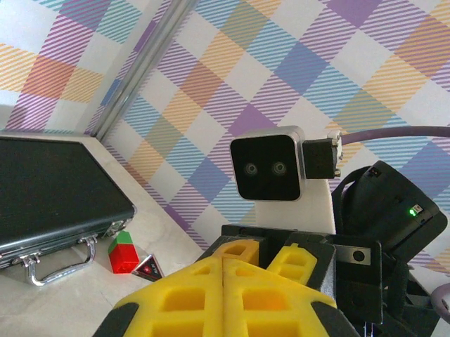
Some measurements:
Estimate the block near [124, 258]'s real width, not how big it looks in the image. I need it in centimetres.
4.4 centimetres.
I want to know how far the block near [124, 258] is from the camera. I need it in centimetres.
45.5 centimetres.
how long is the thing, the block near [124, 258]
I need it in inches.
2.5 inches.
